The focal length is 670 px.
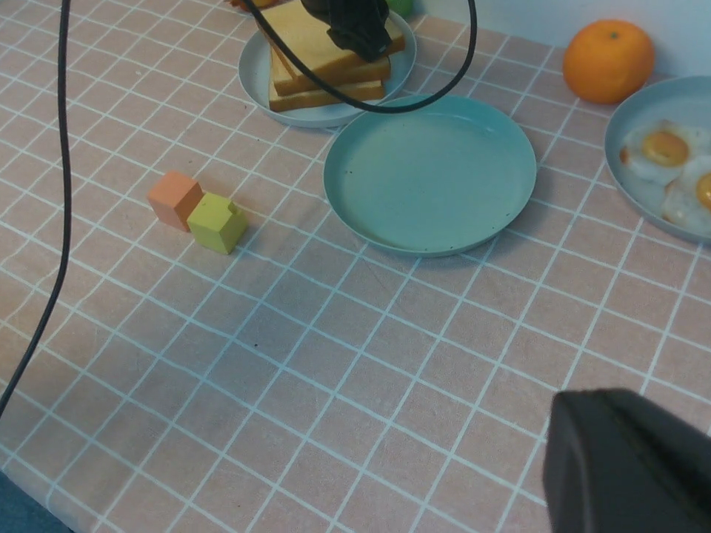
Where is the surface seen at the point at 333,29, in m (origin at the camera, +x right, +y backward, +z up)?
(-0.019, -0.584, 0.204)

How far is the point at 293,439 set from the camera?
1.629ft

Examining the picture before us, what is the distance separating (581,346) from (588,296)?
47 mm

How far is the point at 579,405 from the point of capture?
0.303 ft

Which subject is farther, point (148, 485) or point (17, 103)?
point (17, 103)

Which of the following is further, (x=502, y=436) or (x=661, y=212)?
(x=661, y=212)

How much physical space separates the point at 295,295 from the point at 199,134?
0.24 metres

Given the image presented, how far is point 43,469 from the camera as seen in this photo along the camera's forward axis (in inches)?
19.67

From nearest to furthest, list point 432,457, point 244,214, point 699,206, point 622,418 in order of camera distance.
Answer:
point 622,418 < point 432,457 < point 699,206 < point 244,214

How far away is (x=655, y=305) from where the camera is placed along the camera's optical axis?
0.53 m

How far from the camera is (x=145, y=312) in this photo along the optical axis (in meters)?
0.58

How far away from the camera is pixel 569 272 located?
559 millimetres

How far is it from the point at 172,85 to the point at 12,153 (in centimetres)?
18.6

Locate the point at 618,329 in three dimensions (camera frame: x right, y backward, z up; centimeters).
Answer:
(20.1, -52.4, -4.9)

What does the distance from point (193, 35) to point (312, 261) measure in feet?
1.26

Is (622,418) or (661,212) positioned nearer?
(622,418)

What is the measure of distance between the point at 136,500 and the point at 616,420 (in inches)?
18.15

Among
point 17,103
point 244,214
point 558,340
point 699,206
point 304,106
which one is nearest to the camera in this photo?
point 558,340

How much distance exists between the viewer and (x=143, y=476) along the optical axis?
1.607 ft

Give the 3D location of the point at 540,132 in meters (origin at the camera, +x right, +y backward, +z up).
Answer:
(0.176, -0.656, 0.128)

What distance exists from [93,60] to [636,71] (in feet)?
1.96

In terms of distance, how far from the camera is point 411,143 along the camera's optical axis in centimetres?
65.9

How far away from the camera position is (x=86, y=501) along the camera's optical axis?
0.48 m
